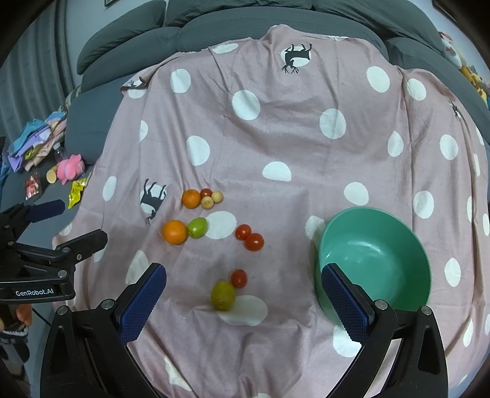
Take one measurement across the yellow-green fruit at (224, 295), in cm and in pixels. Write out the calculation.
Actual size ~ 3.4 cm
Edge pixels: (210, 293), (235, 298)
Size in pixels = sqrt((235 - 210)**2 + (298 - 293)**2) = 25 px
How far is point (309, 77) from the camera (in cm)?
31.9
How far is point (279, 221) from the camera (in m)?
0.35
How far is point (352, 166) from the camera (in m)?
0.41
